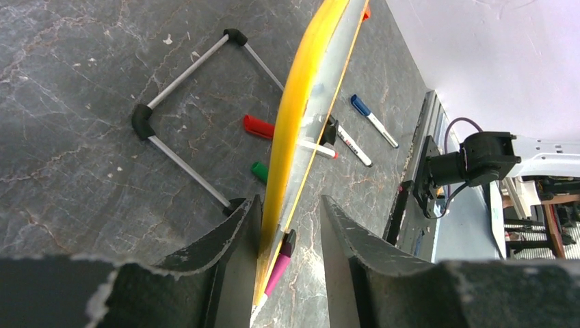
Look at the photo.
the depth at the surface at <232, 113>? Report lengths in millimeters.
Approximately 280 mm.
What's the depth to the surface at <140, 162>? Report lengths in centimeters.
I'd estimate 20.9 cm.
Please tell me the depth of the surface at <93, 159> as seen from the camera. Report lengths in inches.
I'd estimate 7.4 in.
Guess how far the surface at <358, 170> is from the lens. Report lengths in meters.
Around 0.423 m.
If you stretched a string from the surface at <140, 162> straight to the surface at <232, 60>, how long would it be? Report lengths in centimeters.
About 14.2 cm.
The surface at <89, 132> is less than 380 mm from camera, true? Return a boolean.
true
